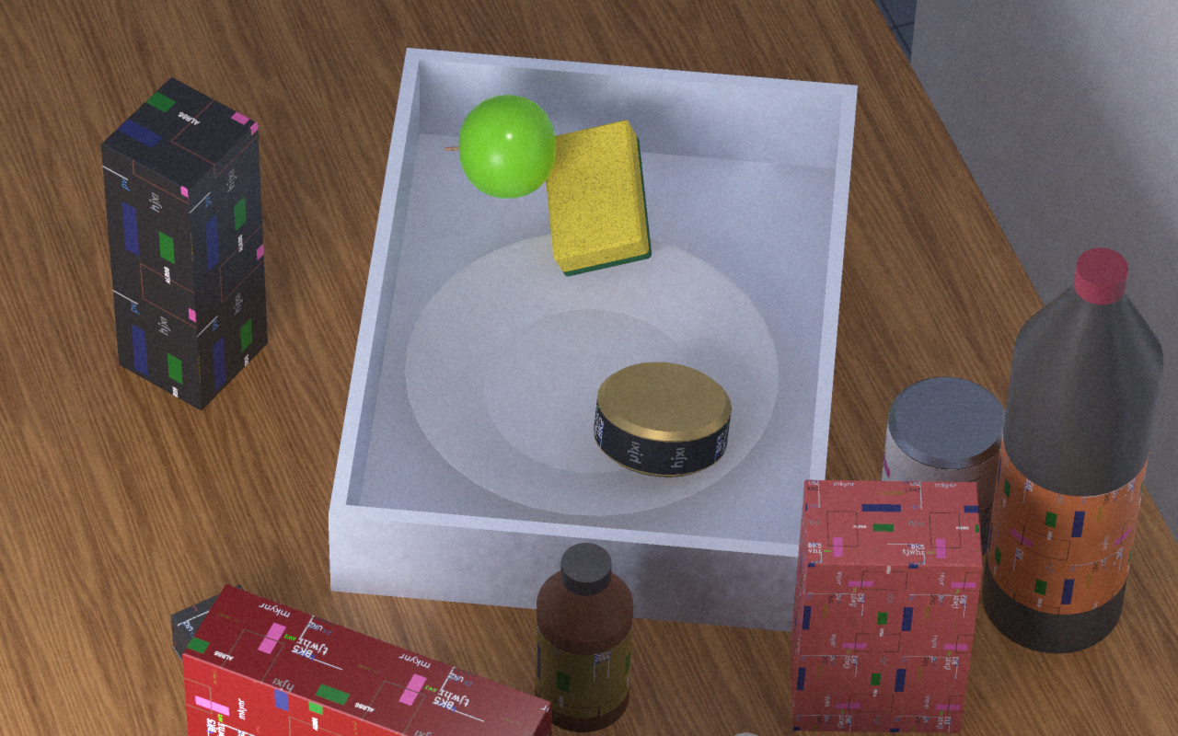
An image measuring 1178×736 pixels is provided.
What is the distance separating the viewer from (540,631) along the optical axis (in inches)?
114.61

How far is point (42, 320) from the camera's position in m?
3.166

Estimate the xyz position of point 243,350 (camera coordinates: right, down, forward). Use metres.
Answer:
(-0.222, -0.011, 3.130)

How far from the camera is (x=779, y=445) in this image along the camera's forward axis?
3.107 metres

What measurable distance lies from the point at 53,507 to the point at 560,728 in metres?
0.361

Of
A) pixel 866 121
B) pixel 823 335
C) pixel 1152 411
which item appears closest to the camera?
pixel 1152 411

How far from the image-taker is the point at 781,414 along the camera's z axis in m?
3.124

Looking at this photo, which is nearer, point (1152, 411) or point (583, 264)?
point (1152, 411)

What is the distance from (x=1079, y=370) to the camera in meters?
2.822

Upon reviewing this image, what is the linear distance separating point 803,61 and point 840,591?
0.585 m

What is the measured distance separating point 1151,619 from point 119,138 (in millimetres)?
706

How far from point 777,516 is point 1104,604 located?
221mm

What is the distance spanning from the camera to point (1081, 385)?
9.267ft

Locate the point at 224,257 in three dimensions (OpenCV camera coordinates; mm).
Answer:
(-228, -69, 3044)

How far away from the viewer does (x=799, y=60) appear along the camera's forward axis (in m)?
3.333

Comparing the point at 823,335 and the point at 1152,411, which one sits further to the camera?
the point at 823,335

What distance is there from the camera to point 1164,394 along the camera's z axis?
11.370 feet
